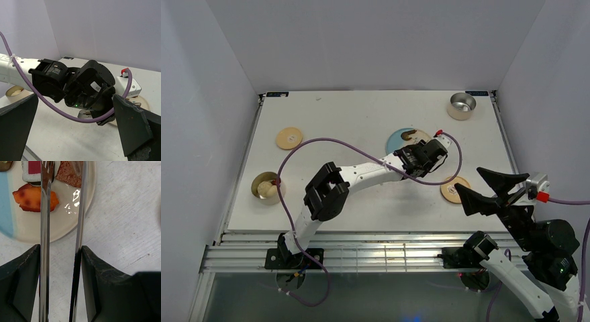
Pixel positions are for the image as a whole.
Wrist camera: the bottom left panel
- Sideways adjustment for the food seen at (25, 196), in cm? A rough figure will do.
- left: 6 cm
- What is the projected distance from the fingertips to the food seen at (25, 196) along the approach direction, in cm? A rough figure will do.
- 10 cm
